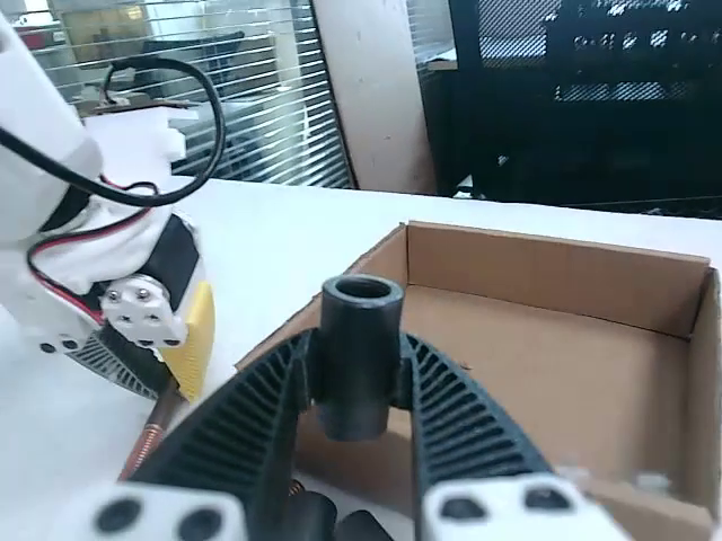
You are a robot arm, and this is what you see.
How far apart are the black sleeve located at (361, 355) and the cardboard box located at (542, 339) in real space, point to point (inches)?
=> roughly 7.1 inches
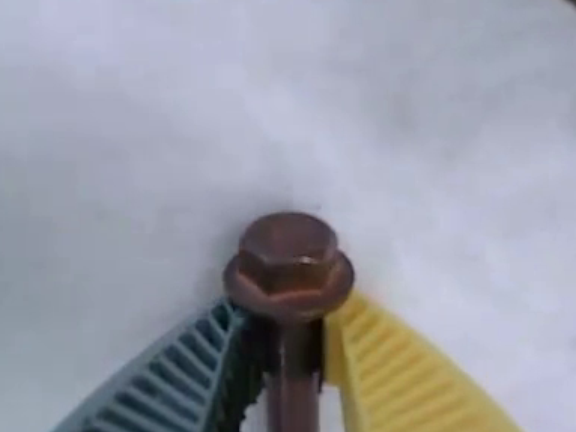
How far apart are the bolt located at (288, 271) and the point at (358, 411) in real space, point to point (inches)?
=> roughly 1.0 inches
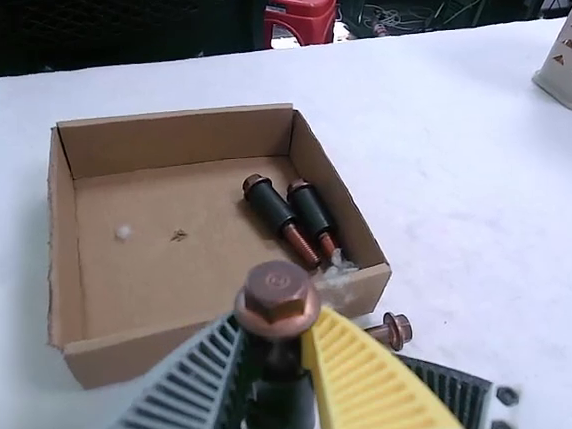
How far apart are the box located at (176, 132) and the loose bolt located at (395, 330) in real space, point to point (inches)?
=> roughly 8.3 inches
